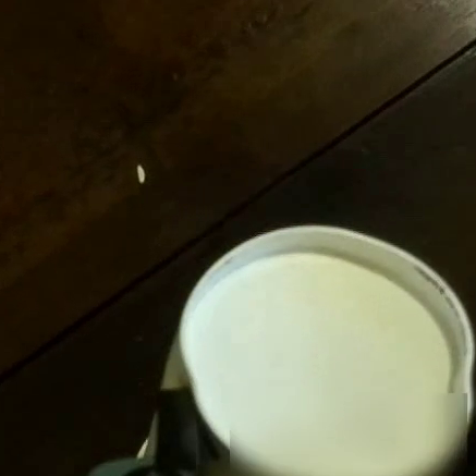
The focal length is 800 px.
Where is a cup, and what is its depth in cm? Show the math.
Location: (321, 354)
Opposite edges: (175, 344), (449, 469)
Size in pixels = sqrt((449 - 175)**2 + (469 - 344)**2) = 301 px
Real size ~ 5.7 cm
Depth = focal length * real size / size in pixels = 800 * 5.7 / 301 = 15.1 cm
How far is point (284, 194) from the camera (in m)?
0.398
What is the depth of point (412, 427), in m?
0.151
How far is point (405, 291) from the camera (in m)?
0.167
